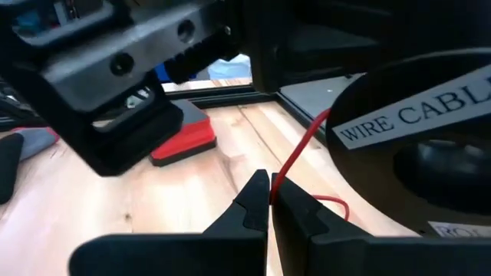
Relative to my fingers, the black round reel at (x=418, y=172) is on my right.
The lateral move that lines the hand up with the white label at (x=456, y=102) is 3.1 centimeters to the right.
